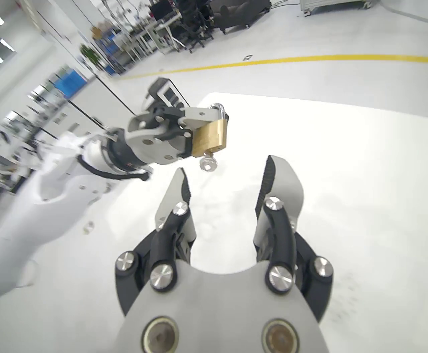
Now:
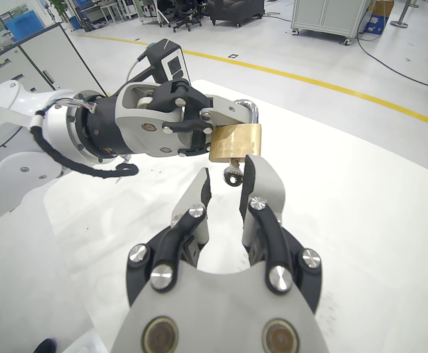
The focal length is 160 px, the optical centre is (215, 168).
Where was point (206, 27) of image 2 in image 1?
[218, 38]
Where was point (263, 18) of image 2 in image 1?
[272, 10]
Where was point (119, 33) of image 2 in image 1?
[145, 69]
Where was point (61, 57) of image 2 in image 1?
[104, 103]
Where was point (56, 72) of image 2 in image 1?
[102, 115]
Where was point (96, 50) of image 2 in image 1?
[130, 89]
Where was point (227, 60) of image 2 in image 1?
[243, 63]
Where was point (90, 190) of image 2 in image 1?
[138, 202]
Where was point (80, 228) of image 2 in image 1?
[134, 231]
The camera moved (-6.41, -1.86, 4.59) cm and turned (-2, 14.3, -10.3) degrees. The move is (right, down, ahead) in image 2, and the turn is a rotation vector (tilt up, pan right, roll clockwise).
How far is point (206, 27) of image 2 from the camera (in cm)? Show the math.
In image 1: (218, 38)
Lens distortion: too large to triangulate
Estimated depth ~ 338.6 cm
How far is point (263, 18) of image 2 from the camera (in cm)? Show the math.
In image 1: (272, 10)
Lens distortion: too large to triangulate
Estimated depth ~ 323.9 cm
